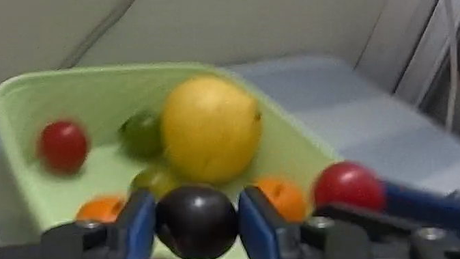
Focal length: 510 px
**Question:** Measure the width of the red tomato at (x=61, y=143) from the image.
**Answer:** 1.2 inches

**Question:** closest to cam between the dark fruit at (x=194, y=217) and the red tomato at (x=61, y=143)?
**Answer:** the dark fruit

